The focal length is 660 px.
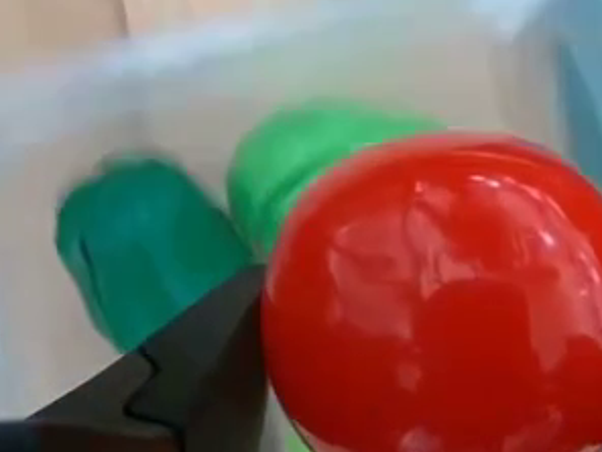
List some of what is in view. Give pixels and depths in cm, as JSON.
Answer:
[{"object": "red ball", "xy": [454, 324], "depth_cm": 8.5}]

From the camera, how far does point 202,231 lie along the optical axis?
17.0cm

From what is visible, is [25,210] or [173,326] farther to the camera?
[25,210]

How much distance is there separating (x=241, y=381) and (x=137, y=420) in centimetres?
2.1

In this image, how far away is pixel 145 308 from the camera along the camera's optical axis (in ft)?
0.56

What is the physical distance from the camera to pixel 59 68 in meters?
0.23

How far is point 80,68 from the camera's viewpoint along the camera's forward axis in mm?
230

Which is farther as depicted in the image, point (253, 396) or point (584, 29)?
point (584, 29)

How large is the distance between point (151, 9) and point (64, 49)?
0.106 feet

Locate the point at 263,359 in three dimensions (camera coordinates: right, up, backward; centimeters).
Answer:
(-0.5, -1.8, -9.1)

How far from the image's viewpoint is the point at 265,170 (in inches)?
6.80

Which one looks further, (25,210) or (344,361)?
(25,210)

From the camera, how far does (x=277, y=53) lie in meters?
0.22

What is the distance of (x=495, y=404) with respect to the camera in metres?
0.09

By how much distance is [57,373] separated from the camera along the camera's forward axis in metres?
0.22

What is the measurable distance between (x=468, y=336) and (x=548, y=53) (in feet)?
0.52

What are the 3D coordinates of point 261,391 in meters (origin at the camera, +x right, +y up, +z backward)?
(-0.005, -0.022, -0.093)

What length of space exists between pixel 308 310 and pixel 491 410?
0.03 meters
